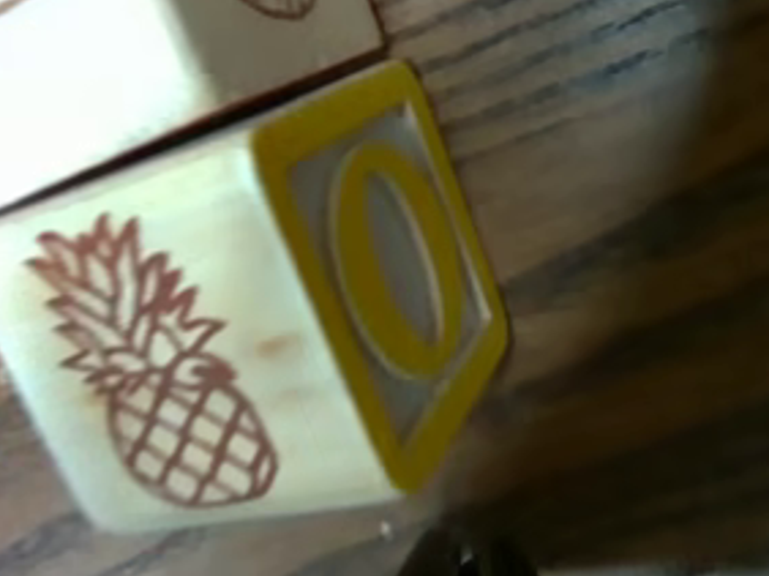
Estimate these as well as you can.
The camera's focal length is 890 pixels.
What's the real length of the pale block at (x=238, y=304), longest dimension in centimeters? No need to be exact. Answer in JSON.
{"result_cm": 4}
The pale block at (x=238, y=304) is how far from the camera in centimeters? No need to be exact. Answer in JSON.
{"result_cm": 6}
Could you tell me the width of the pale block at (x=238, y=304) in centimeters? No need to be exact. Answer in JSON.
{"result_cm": 3}
